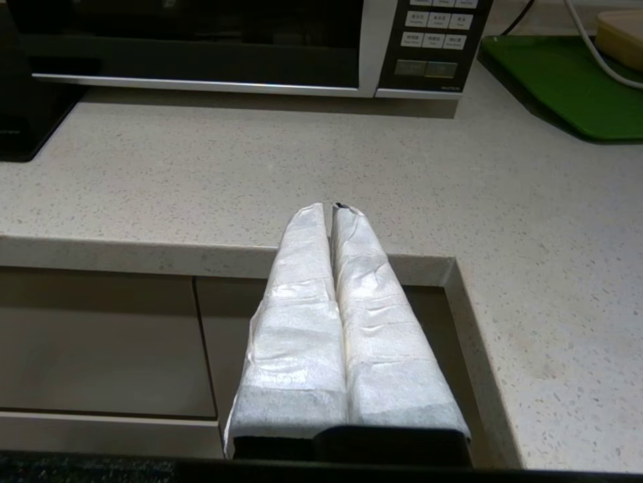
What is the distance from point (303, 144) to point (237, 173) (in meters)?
0.081

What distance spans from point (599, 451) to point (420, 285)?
0.520ft

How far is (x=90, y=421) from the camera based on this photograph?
0.582m

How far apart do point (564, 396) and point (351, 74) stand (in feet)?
1.141

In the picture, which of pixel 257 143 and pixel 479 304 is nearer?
pixel 479 304

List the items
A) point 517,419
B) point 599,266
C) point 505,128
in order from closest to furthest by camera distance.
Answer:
point 517,419, point 599,266, point 505,128

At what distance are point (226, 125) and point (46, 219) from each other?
201 mm

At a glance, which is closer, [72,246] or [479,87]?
[72,246]

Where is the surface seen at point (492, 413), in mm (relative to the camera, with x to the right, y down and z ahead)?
(109, 110, 282)

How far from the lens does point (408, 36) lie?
0.422 metres

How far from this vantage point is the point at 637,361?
0.302 meters

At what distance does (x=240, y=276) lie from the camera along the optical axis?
37.3cm

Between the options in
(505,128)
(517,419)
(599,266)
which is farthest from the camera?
(505,128)

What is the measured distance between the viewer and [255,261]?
0.344m

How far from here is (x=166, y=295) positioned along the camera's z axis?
0.394m

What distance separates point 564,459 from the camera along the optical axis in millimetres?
251

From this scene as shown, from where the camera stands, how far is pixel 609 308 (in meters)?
0.332

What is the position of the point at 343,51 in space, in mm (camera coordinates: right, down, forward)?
(22, -194, 441)

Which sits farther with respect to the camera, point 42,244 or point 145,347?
point 145,347

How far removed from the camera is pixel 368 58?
1.414ft

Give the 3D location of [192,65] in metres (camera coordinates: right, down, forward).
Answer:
(-0.139, -0.188, 0.446)

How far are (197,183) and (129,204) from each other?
62 mm

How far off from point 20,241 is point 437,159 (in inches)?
15.15
